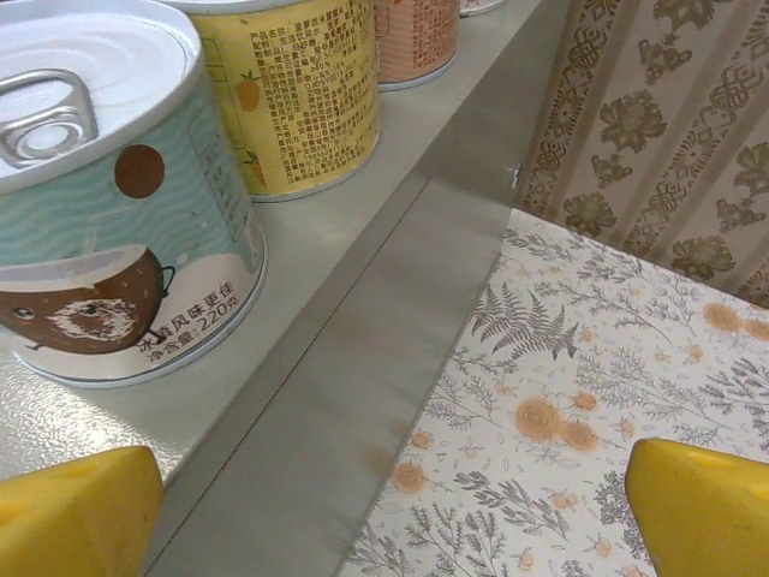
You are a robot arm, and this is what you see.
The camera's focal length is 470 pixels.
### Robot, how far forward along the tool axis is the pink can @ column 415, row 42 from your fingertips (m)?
0.135 metres forward.

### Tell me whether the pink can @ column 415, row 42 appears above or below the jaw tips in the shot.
The pink can @ column 415, row 42 appears above the jaw tips in the shot.

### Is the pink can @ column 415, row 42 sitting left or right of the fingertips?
The answer is right.

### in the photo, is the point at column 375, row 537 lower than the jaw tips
Yes.

